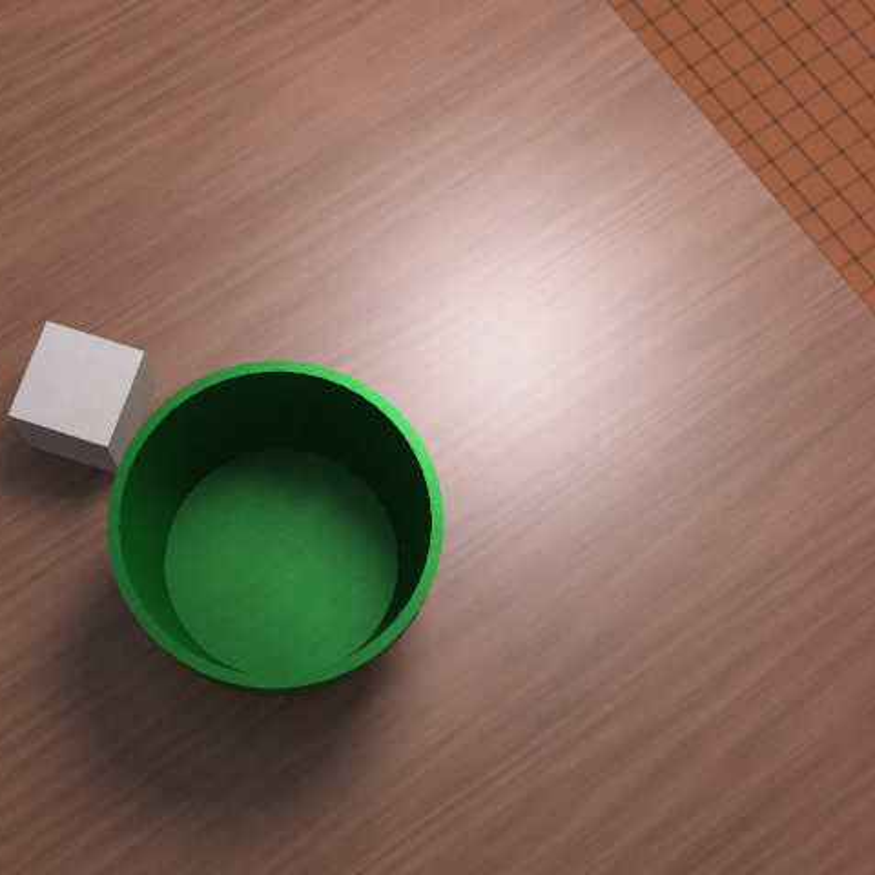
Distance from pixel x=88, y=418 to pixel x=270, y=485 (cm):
8.7 cm
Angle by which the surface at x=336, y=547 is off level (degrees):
0°
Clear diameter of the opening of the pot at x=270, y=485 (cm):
12.0 cm
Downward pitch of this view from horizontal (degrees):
73°
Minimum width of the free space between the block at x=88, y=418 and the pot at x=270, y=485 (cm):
1.8 cm
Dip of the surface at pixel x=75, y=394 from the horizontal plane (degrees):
0°
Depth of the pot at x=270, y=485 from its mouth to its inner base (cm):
7.6 cm
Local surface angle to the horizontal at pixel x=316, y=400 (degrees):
86°
